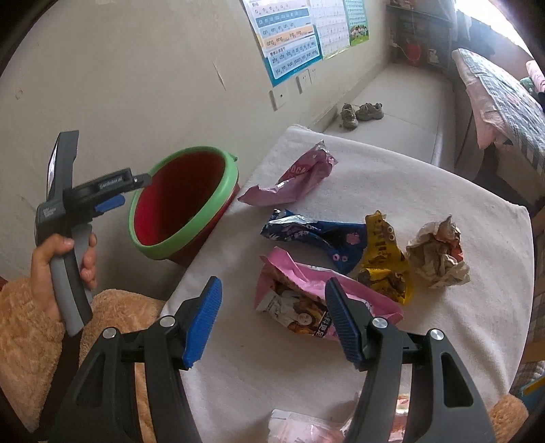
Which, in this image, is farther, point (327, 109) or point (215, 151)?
point (327, 109)

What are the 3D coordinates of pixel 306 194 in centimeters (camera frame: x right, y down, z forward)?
(4.7, -5.1, 29.6)

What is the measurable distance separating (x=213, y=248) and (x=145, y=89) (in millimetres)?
424

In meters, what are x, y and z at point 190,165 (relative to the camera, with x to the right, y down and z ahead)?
(-0.180, -0.141, 0.416)

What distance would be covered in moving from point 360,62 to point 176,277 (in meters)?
1.674

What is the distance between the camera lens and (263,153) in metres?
0.785

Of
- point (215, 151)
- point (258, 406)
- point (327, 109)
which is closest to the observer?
point (258, 406)

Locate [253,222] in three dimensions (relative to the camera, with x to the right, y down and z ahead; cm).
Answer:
(-2.8, -1.0, 29.6)

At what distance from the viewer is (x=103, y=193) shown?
6.49 inches

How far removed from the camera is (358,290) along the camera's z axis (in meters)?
0.189

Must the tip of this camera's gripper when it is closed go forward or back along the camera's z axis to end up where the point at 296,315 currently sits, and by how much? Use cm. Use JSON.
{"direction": "forward", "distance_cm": 5.9}

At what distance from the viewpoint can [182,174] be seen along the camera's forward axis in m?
0.432

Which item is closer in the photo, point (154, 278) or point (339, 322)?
point (339, 322)

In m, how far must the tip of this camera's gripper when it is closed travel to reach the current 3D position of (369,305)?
0.110

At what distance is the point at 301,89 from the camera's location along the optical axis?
0.756 meters

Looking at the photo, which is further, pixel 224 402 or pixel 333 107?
pixel 333 107

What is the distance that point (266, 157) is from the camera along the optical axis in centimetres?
35.4

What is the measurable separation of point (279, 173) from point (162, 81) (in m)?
0.395

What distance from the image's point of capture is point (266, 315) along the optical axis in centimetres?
22.9

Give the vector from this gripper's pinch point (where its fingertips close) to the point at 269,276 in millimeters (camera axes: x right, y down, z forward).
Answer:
(-5, 15, 97)

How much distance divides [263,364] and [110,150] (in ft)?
1.727

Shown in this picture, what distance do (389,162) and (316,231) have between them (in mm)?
185

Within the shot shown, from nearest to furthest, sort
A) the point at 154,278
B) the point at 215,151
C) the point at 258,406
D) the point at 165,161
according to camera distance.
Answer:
the point at 258,406
the point at 215,151
the point at 165,161
the point at 154,278

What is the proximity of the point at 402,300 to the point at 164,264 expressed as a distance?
0.692 meters

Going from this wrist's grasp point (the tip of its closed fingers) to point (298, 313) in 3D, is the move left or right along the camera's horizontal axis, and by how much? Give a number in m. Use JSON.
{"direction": "right", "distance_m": 0.023}

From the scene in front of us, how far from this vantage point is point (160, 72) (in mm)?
345

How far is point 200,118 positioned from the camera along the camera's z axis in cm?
51.0
